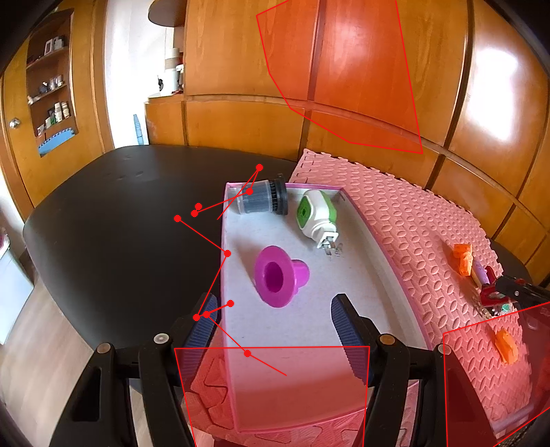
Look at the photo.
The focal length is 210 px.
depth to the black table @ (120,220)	32.0 cm
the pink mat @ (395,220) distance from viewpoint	34.1 cm
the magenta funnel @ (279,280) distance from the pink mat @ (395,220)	27.4 cm
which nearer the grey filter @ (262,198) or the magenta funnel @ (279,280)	The magenta funnel
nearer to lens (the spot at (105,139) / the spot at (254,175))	The spot at (254,175)
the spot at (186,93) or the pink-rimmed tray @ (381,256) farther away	The spot at (186,93)
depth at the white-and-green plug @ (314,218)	24.2 cm
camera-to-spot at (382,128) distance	42.6 cm
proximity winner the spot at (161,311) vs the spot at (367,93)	The spot at (161,311)
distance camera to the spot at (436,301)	22.3 cm
